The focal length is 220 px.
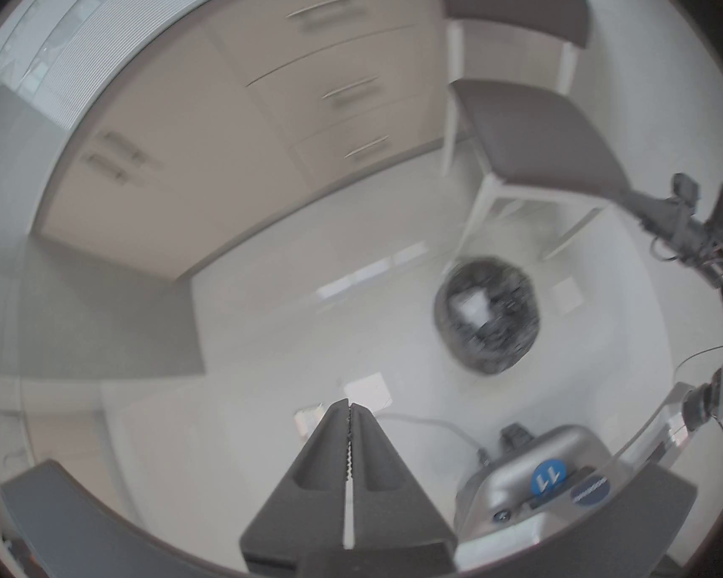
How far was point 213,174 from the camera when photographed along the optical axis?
1.653 ft

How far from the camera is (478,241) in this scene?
0.736 metres

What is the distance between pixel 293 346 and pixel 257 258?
16.46 inches

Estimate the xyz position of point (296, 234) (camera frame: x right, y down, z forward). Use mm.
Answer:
(-272, -229, 872)

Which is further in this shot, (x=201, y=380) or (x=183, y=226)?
(x=201, y=380)

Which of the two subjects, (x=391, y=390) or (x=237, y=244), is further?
(x=237, y=244)

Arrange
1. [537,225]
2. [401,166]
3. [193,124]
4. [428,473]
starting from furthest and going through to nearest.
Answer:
[401,166] → [537,225] → [428,473] → [193,124]

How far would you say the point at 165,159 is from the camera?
37.8 centimetres

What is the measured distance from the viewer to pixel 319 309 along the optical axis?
777 mm

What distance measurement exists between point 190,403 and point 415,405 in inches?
39.89

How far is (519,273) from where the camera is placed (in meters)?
0.454

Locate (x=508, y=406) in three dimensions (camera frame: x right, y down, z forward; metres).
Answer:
(0.489, 0.382, 0.585)

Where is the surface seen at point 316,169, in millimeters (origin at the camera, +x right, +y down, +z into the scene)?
(-150, -411, 680)

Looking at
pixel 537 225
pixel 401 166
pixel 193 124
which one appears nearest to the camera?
pixel 193 124

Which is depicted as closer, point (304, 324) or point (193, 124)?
point (193, 124)

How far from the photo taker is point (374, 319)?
73.4 cm

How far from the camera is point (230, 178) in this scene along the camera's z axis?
0.546 metres

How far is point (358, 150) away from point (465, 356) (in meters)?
0.688

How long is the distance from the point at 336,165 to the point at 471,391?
886 millimetres

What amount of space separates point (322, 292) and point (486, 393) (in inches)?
26.24

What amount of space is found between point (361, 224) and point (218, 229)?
0.552 meters

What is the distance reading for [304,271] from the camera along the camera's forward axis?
2.703 feet

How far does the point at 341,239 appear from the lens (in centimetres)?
82.9
